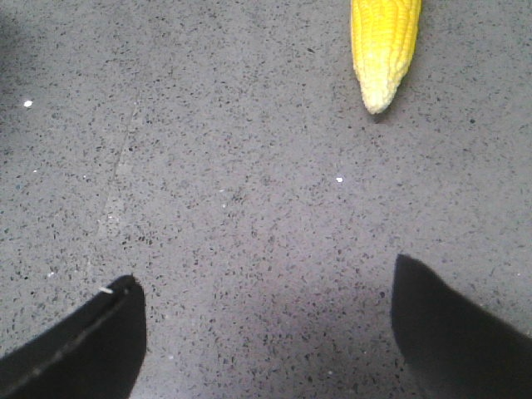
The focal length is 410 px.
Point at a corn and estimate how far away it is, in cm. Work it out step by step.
Location: (383, 24)
Edge pixels: (352, 56), (411, 56)
Apparent span = 411 − 352 = 59 px
True span ≈ 3.8 cm
Depth = focal length × true span ÷ apparent span = 410 × 3.8 ÷ 59 = 26.4 cm
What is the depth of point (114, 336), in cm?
9.5
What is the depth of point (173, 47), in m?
0.323
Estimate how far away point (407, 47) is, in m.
0.273
